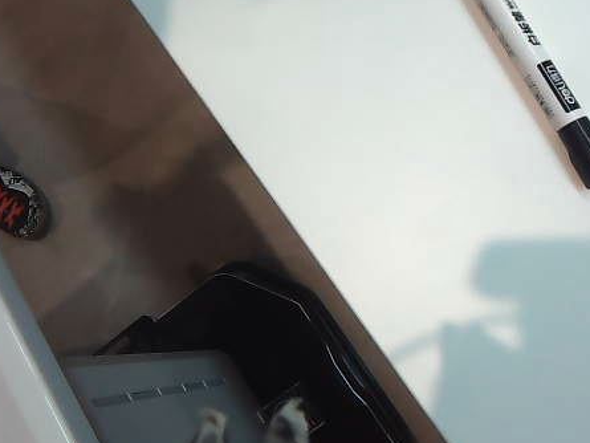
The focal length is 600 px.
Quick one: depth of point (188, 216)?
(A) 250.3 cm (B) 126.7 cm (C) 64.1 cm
B
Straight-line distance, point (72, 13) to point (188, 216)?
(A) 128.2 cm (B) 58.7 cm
B
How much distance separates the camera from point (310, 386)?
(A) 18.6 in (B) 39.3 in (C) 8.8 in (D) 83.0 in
B
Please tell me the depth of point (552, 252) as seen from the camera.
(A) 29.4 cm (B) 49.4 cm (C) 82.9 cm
A
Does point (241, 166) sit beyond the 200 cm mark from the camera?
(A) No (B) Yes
A
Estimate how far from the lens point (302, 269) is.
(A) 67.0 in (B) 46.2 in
B
